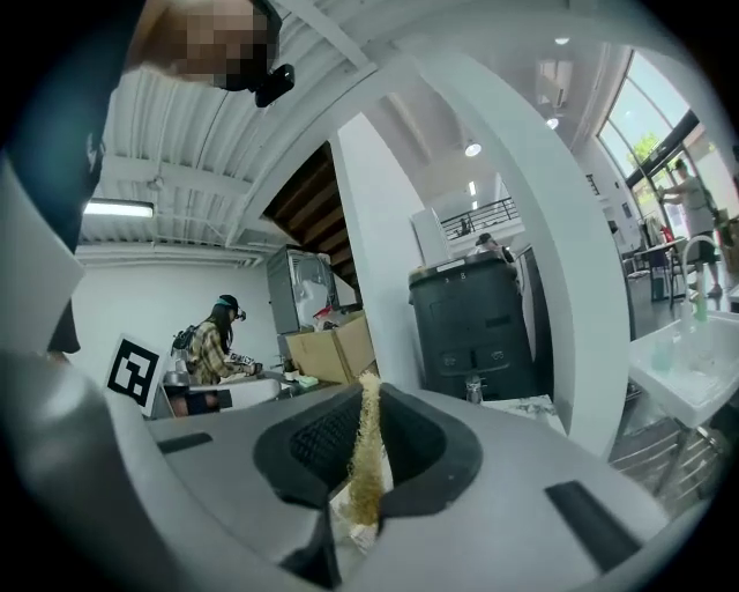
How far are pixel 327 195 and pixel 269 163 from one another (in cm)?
70.2

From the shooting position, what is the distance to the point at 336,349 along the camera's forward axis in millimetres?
831

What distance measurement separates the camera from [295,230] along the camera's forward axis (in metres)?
2.25

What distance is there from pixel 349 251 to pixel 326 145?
1442 mm

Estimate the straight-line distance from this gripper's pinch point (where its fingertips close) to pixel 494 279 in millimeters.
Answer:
845

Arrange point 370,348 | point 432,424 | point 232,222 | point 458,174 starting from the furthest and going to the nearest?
point 458,174
point 232,222
point 370,348
point 432,424

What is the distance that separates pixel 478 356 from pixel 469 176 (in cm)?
534.9

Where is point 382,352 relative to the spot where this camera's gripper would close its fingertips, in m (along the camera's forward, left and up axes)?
(0.837, -0.067, -0.246)

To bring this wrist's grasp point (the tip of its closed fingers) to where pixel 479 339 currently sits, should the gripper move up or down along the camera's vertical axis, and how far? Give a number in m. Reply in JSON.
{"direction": "down", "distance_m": 0.141}

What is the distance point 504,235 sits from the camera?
14.394 feet

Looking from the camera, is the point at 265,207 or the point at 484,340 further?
the point at 265,207

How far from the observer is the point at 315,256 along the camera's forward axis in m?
1.83

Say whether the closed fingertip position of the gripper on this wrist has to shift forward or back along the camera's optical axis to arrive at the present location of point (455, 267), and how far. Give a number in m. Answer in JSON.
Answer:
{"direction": "forward", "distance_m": 0.644}

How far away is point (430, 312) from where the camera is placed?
87.4 cm

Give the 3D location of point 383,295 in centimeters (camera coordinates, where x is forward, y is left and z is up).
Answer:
(102.7, -7.1, 1.5)

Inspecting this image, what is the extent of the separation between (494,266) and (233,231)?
2.86 m

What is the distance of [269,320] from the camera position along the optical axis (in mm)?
3020

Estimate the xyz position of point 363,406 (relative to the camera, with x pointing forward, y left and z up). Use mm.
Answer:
(99, 5, -67)

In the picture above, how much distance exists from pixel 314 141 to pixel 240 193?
102.0 centimetres

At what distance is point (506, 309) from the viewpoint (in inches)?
26.88

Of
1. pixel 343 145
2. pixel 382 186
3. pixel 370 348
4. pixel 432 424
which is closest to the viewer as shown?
pixel 432 424

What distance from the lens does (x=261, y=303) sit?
2984 millimetres

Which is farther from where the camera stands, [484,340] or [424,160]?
[424,160]

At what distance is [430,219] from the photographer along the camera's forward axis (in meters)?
1.88

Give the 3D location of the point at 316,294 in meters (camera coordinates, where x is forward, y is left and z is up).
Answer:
(1.706, 0.550, 0.038)

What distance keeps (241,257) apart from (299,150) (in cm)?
210.5

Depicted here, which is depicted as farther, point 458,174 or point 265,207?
point 458,174
